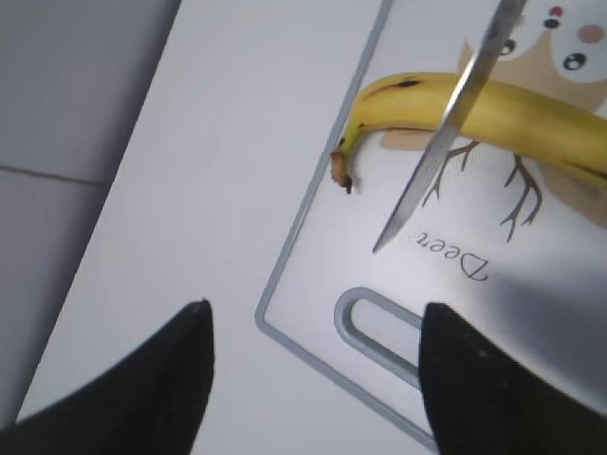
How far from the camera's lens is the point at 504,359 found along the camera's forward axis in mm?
89

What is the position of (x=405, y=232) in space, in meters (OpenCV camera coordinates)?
(0.065, 0.013, 0.307)

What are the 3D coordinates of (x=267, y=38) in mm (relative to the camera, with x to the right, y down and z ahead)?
(-31, -142, 381)

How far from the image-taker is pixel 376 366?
1.007 feet

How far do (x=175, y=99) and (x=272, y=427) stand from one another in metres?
0.289

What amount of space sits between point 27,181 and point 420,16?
363 millimetres

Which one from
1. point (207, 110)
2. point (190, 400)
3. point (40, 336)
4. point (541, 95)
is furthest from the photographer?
point (40, 336)

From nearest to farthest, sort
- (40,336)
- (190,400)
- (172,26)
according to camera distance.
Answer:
1. (190,400)
2. (172,26)
3. (40,336)

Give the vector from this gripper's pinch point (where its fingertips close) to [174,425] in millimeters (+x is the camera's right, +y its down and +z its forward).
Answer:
(-28, 10, -27)

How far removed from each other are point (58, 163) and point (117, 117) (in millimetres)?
71

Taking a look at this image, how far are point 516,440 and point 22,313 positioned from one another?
20.26 inches

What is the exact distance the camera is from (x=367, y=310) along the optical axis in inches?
12.47

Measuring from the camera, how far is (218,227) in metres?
0.386

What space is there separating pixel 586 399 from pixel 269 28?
13.14 inches

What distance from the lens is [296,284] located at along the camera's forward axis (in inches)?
13.41

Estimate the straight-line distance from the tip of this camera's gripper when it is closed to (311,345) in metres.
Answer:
0.219

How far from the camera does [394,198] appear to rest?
31.3cm

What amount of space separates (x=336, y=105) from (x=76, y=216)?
0.299m

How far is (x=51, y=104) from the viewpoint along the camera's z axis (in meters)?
0.421

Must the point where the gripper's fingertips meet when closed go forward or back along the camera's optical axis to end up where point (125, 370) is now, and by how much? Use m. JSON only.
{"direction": "back", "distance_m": 0.035}

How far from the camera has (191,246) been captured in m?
0.399

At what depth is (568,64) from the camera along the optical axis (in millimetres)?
271

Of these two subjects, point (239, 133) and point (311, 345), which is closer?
point (311, 345)

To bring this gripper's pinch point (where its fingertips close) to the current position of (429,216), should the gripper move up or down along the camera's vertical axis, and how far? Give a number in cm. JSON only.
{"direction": "up", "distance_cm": 3.0}

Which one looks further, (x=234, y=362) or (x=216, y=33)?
(x=216, y=33)

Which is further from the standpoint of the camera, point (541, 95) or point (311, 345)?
point (311, 345)

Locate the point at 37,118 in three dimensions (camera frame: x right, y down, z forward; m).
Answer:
(-0.238, -0.084, 0.416)
